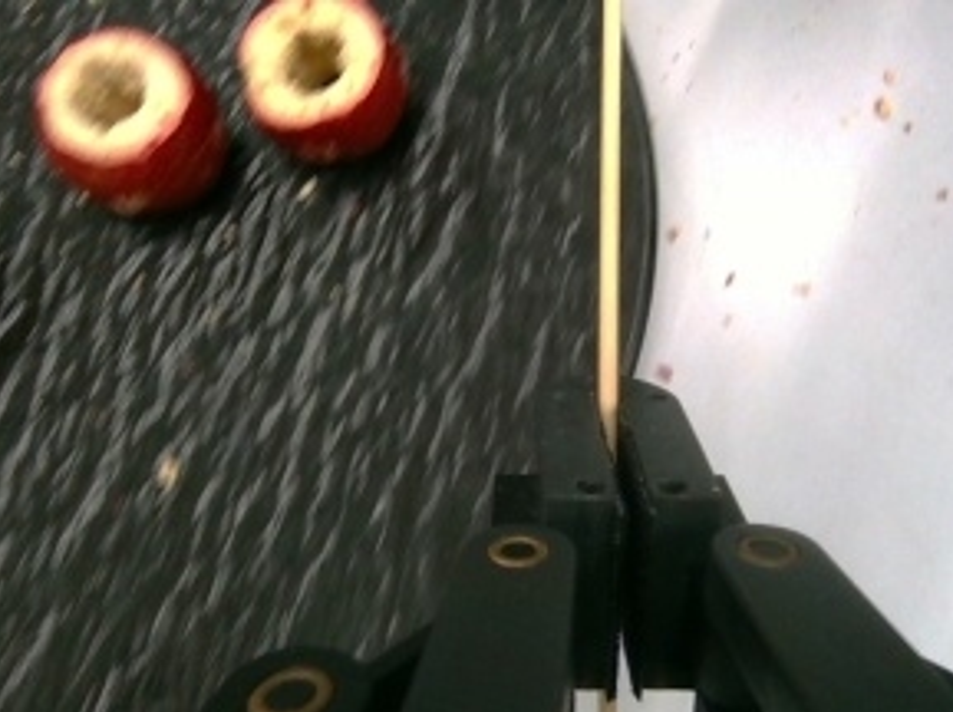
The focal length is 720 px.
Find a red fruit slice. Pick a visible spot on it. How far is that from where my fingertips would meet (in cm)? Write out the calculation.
Where the fingertips would meet: pixel (589, 443), depth ≈ 11.4 cm
Red fruit slice: pixel (133, 130), depth ≈ 12.2 cm
Forward = object depth − fingertip depth = 12.2 − 11.4 = 0.8 cm
Right of the fingertips ≈ -7.7 cm
Down from the fingertips ≈ -5.3 cm
Straight-line distance = √(forward² + right² + down²) = √(0.8² + (-7.7)² + (-5.3)²) = 9.4 cm
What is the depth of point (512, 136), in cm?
13.6
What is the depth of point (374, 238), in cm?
13.8
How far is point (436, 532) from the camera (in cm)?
12.1
